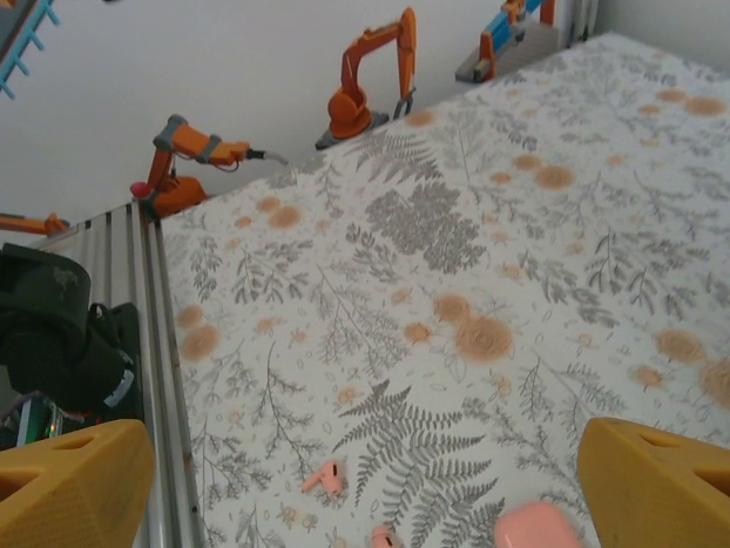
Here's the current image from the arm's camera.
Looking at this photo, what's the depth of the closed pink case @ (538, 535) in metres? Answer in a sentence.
Measured from the camera, the closed pink case @ (538, 535) is 0.266 meters away.
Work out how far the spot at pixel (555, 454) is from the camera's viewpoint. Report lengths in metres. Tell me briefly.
The depth of the spot at pixel (555, 454) is 0.312 meters.
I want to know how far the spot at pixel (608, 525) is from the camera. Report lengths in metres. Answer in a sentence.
The picture puts the spot at pixel (608, 525) at a depth of 0.085 meters.
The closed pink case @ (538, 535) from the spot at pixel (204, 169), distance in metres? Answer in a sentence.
The segment joining the closed pink case @ (538, 535) and the spot at pixel (204, 169) has a length of 0.603 meters.
